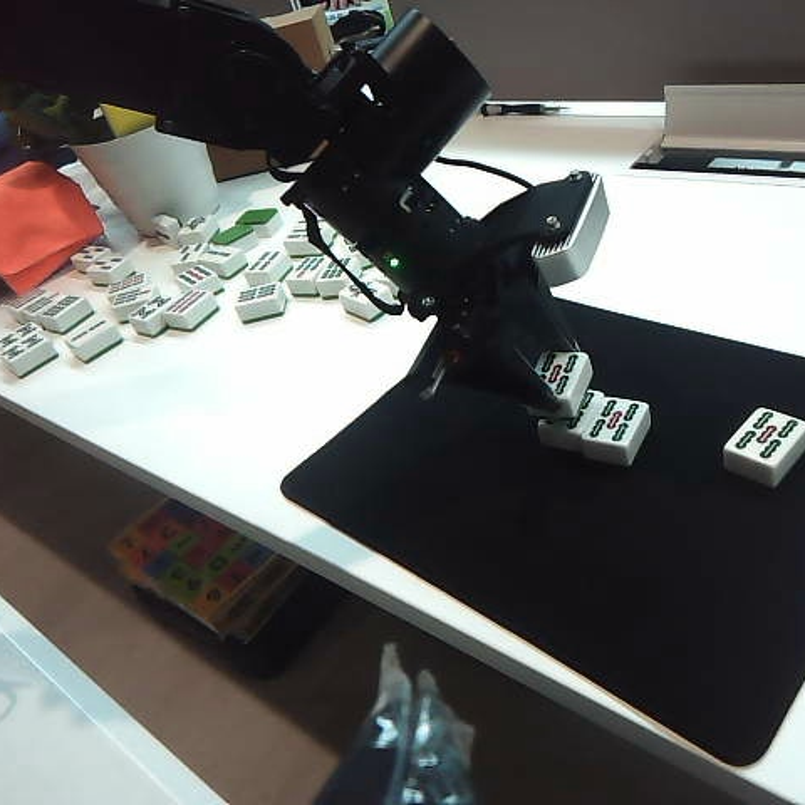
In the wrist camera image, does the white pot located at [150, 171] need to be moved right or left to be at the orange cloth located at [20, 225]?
left
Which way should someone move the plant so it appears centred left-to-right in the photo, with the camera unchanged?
right
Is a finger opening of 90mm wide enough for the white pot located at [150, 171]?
no
